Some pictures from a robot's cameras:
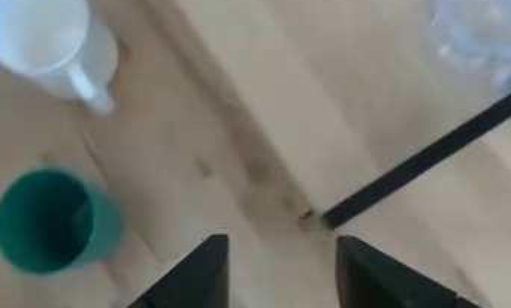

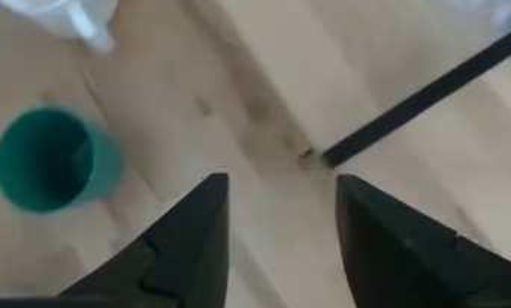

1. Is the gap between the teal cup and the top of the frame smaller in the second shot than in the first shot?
yes
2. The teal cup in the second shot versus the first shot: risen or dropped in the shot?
risen
